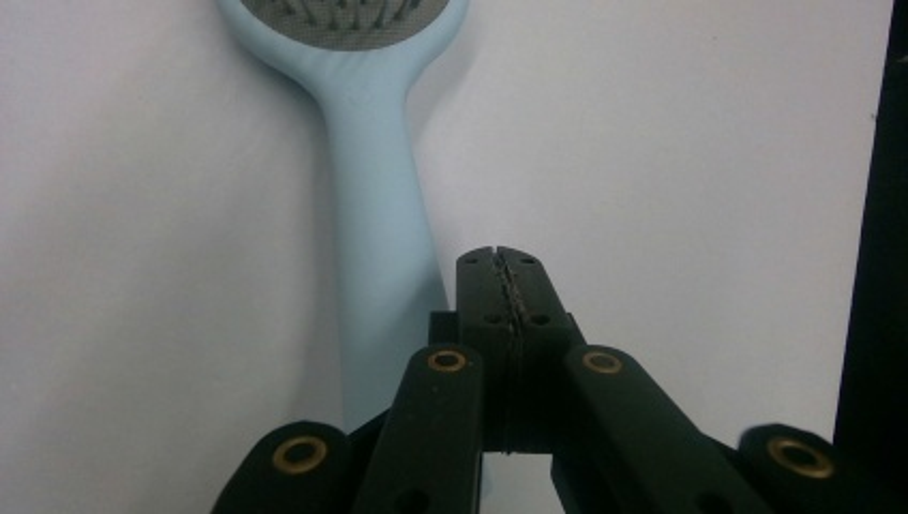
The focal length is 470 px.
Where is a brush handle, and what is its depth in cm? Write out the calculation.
Location: (388, 275)
Edge pixels: (339, 258), (433, 251)
Size in pixels = sqrt((433 - 339)^2 + (258 - 251)^2) = 94 px
True size ≈ 1.9 cm
Depth = focal length * true size / size in pixels = 470 * 1.9 / 94 = 9.5 cm
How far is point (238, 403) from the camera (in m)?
0.109
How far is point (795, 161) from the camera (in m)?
0.163
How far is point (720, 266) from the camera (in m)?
0.145
